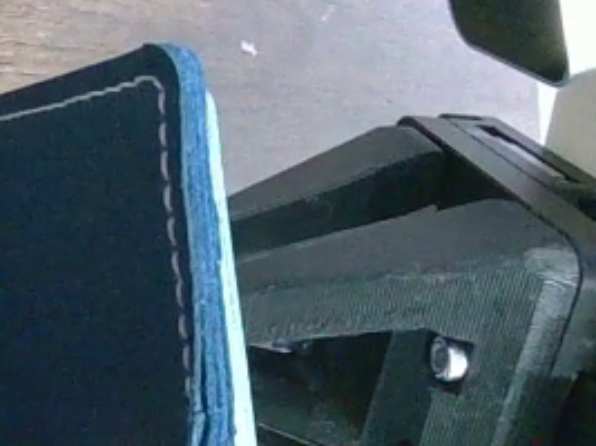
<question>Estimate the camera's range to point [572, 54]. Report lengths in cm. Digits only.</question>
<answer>13.6</answer>
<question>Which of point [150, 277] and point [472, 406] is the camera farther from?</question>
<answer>point [472, 406]</answer>
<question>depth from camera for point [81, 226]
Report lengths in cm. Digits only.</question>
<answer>10.0</answer>
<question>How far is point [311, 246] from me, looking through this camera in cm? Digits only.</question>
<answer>13.6</answer>
